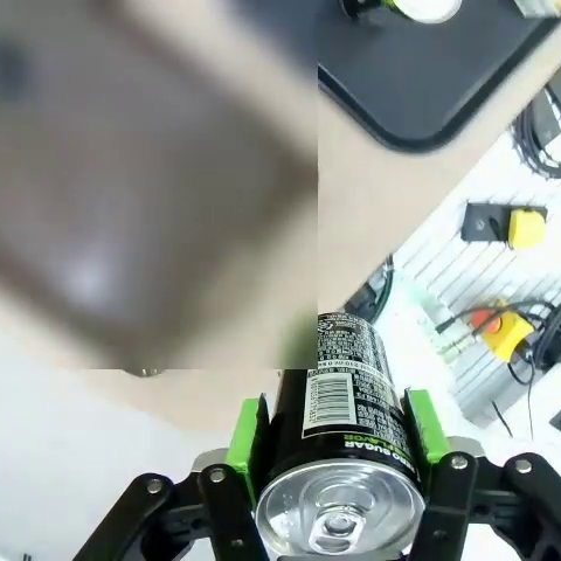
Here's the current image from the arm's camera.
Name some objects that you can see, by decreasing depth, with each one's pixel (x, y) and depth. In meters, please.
yellow emergency stop button: [527, 228]; 0.592 m
black tray: [413, 85]; 0.349 m

